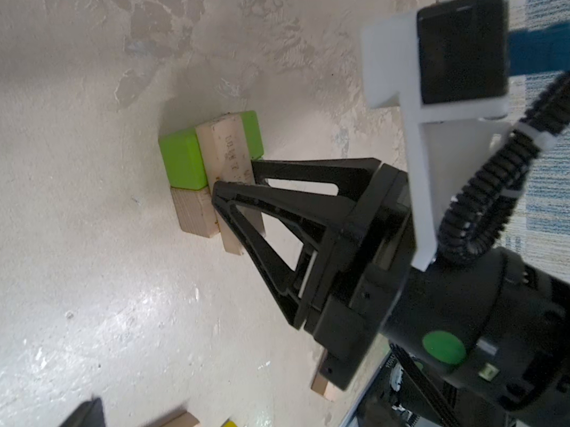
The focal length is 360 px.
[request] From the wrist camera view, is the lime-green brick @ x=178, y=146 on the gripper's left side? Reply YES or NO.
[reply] YES
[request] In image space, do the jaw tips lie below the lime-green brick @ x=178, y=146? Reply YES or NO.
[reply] YES
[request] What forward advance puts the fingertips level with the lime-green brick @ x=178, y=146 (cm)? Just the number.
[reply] 13.5
